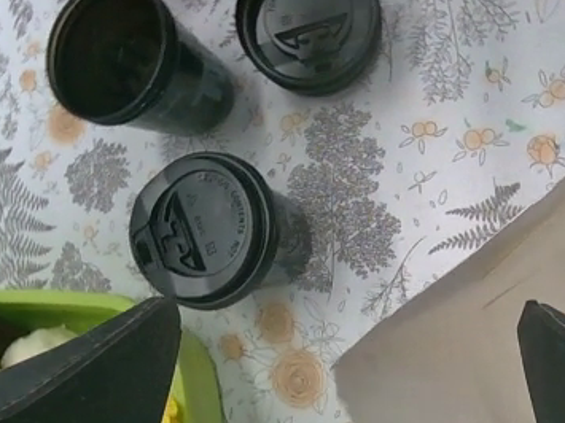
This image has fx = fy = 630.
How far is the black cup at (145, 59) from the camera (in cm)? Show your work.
Actual size ≈ 8.2 cm
Edge pixels: (84, 118), (179, 27)
Size in the image = √((179 - 84)² + (118 - 27)²) = 132 px
Distance from the camera = focal length · actual size / size in the image = 630 · 8.2 / 132 = 39.1 cm
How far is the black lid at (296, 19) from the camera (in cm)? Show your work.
Actual size ≈ 9.5 cm
Edge pixels: (236, 19), (381, 19)
Size in the image = 381 - 236 = 145 px
Distance from the camera = focal length · actual size / size in the image = 630 · 9.5 / 145 = 41.3 cm
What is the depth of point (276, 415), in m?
0.433
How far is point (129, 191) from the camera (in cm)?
48.6
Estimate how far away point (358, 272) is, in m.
0.421
